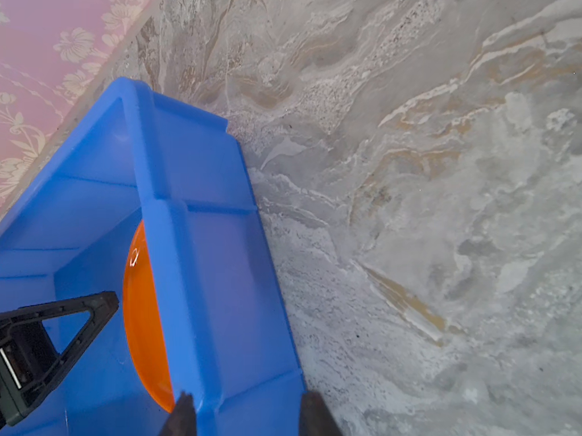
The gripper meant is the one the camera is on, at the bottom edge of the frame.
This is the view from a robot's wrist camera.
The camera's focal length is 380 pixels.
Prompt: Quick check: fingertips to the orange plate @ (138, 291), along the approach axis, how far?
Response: 19.5 cm.

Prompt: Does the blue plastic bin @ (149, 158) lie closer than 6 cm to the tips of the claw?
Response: No.

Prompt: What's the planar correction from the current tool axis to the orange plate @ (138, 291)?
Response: Left by 8.7 cm, then down by 12.5 cm.

